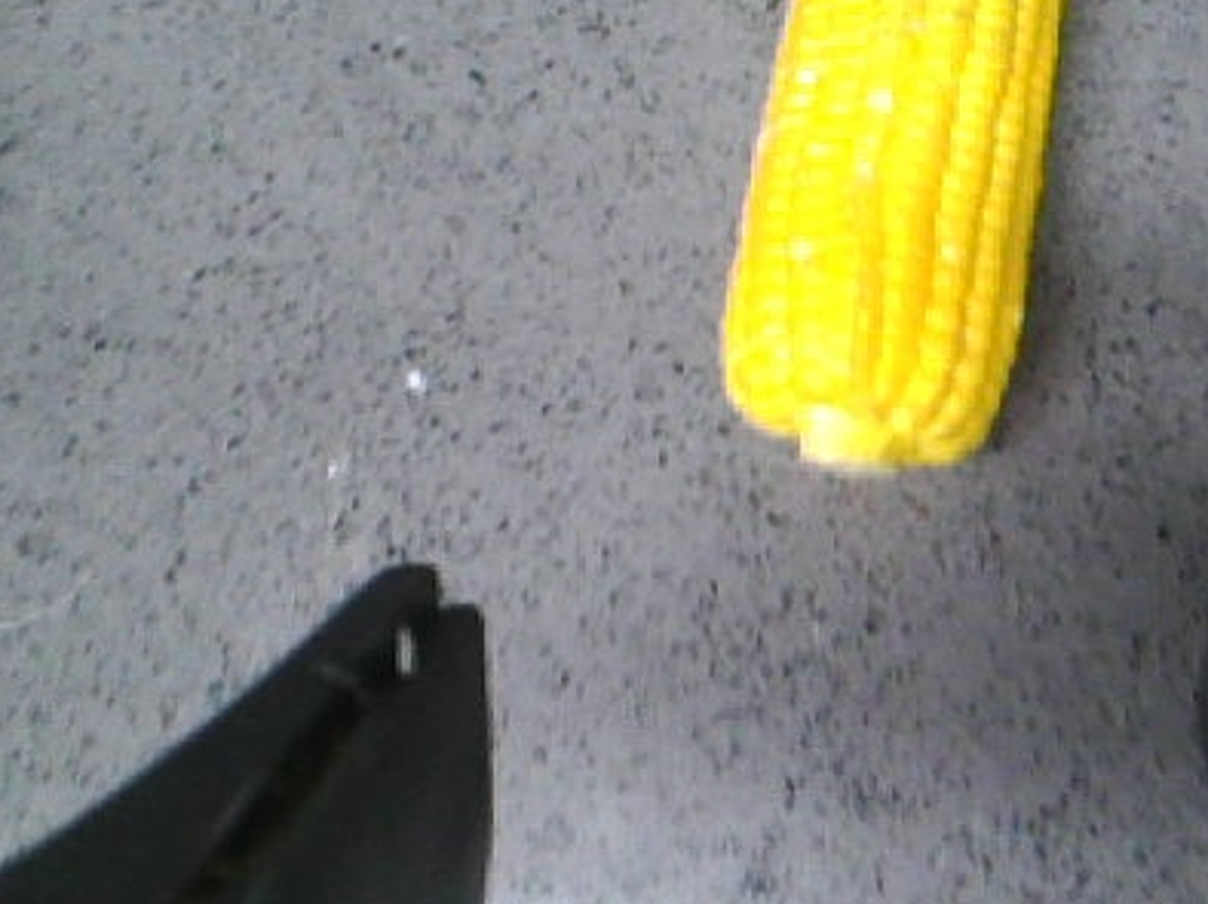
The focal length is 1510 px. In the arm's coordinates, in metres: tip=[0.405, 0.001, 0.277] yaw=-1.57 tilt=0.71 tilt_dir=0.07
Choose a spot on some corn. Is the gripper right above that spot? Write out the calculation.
Corn: pixel (896, 170)
Spot straight below the gripper: (907, 739)
Offset right in the picture ≈ 0.004 m
Offset up in the picture ≈ 0.089 m
Picture right, in the arm's axes = (cos(yaw), sin(yaw)) = (cos(-1.57), sin(-1.57)) = (0.001, -1.000)
Picture up, in the arm's axes = (-sin(yaw), cos(yaw)) = (1.000, 0.001)
Move = offset right · picture right + offset up · picture up = 0.004 · (0.001, -1.000) + 0.089 · (1.000, 0.001) = (0.089, -0.004) m
Target = tip + move = (0.405, 0.001) + (0.089, -0.004) = (0.494, -0.003) m
Length of the move = √(0.089² + (-0.004)²) = 0.089 m
Lined up (within 0.02 m)? 0.089 ≥ 0.02, so no
